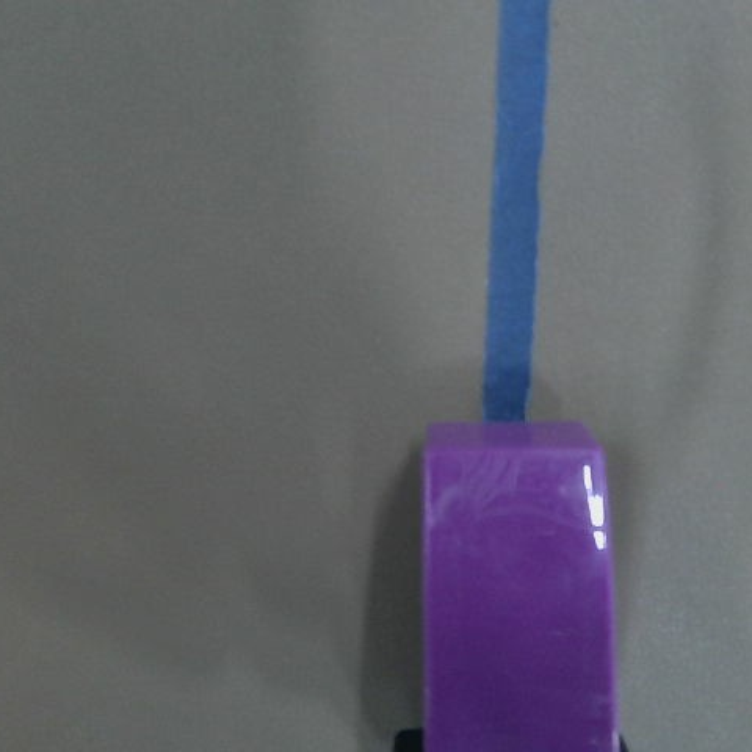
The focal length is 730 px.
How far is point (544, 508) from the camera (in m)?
0.12
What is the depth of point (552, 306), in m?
0.15
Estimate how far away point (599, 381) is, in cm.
15.1
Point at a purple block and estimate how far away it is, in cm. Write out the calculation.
Location: (517, 588)
Edge pixels: (425, 588), (611, 586)
Apparent size = √((611 - 425)² + (588 - 586)²) = 186 px
Actual size ≈ 3.1 cm
Distance = focal length × actual size / apparent size = 730 × 3.1 / 186 = 12.2 cm
